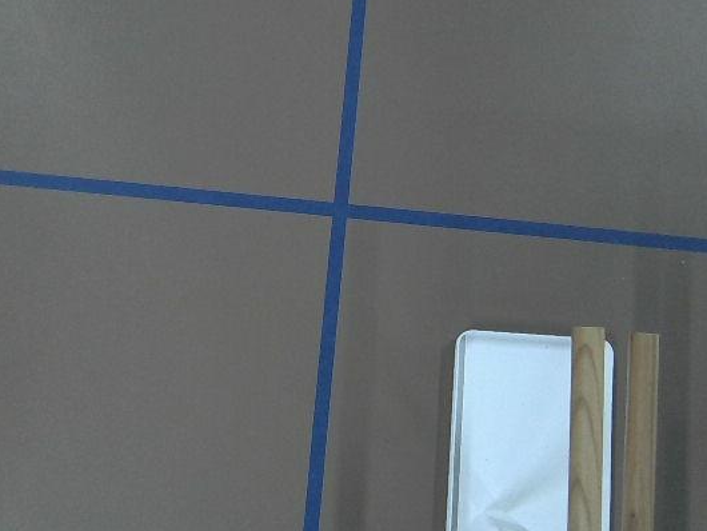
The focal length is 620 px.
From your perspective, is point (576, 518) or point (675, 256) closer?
point (576, 518)

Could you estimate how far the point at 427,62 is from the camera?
45.0cm

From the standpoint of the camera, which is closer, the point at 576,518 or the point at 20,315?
the point at 576,518

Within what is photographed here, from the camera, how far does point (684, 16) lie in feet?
1.53

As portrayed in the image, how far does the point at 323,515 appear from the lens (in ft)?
1.33

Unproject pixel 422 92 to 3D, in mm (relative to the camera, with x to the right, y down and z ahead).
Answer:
(49, -123, 447)

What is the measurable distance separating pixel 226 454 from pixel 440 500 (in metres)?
0.15

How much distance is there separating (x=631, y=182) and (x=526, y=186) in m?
0.08

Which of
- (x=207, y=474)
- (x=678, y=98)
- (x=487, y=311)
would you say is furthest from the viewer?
(x=678, y=98)

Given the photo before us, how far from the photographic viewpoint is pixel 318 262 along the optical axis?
0.43 meters

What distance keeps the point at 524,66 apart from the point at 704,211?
16.5 cm

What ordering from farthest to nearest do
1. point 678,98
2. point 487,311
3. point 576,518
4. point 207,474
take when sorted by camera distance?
point 678,98 > point 487,311 > point 207,474 > point 576,518

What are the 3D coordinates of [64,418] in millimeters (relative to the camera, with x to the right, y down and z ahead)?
(-191, 101, 402)

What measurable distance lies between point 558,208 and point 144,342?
0.30m

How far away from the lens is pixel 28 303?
0.41 metres

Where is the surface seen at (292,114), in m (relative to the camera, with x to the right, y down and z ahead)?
(-0.043, -0.107, 0.439)

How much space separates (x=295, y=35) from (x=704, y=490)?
42.4 centimetres

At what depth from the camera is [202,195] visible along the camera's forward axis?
42.8 centimetres

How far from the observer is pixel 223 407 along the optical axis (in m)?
0.41

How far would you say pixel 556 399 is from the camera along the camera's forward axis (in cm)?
42.2

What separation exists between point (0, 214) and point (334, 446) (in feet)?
0.90

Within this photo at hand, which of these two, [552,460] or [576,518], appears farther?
[552,460]

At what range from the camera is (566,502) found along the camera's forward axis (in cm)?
41.4
